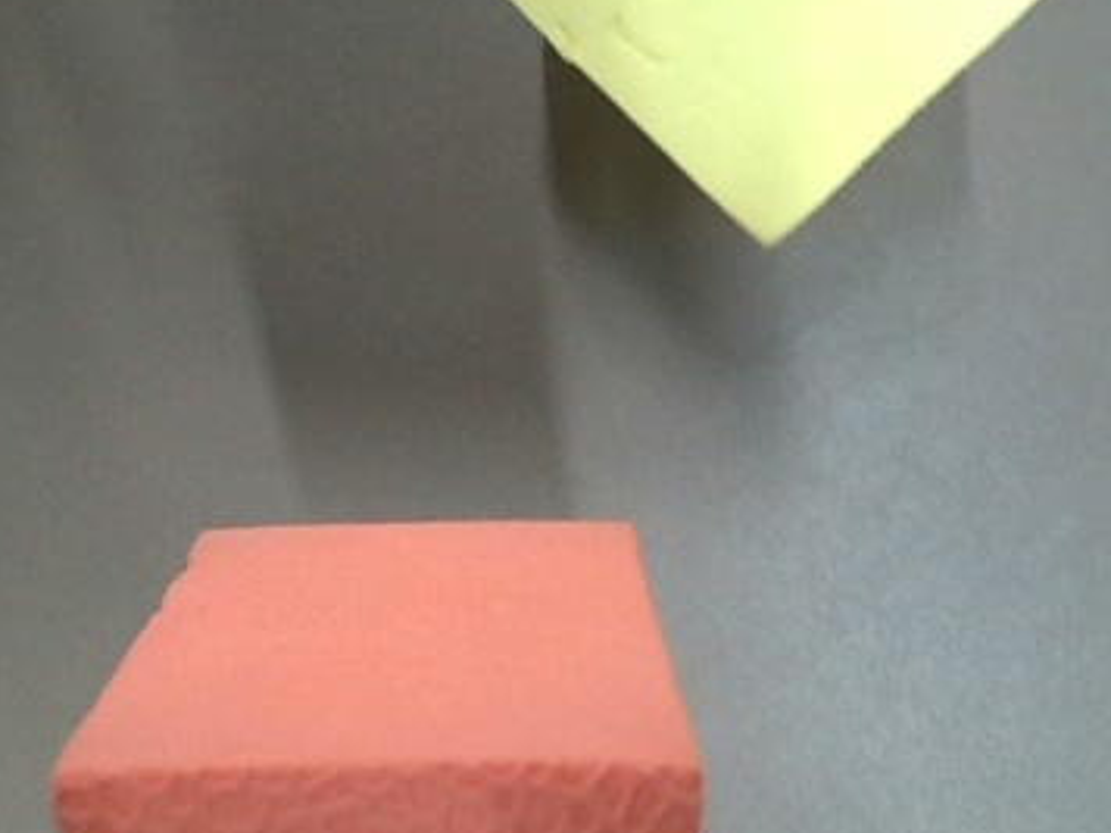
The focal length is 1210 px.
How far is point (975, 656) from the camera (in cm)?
25.9
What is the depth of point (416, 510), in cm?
27.5
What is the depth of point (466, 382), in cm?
26.8
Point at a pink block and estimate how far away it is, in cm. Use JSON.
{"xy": [379, 790], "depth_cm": 11.2}
